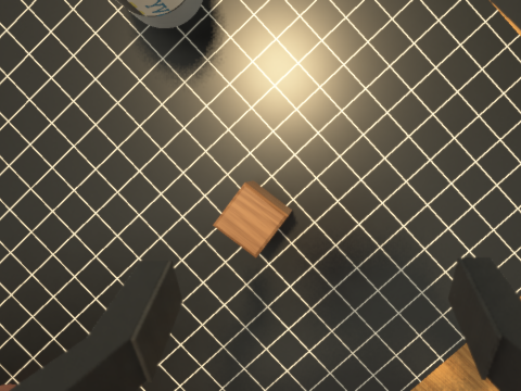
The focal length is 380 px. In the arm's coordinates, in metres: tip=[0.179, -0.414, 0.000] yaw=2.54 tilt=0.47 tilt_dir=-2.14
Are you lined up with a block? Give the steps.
Block: pixel (252, 217)
Going straight down, the gripper lands at: (317, 226)
Gap right in the picture ≈ -0.029 m
Gap up in the picture ≈ 0.008 m
Picture right, in the arm's axes = (cos(yaw), sin(yaw)) = (cos(2.54), sin(2.54)) = (-0.824, 0.566)
Picture up, in the arm's axes = (-sin(yaw), cos(yaw)) = (-0.566, -0.824)
Move = gap right · picture right + gap up · picture up = -0.029 · (-0.824, 0.566) + 0.008 · (-0.566, -0.824) = (0.019, -0.023) m
Target = tip + move = (0.179, -0.414) + (0.019, -0.023) = (0.198, -0.437) m
Length of the move = √(0.019² + (-0.023)²) = 0.030 m
Lined up (within 0.02 m)? 0.030 ≥ 0.02, so no
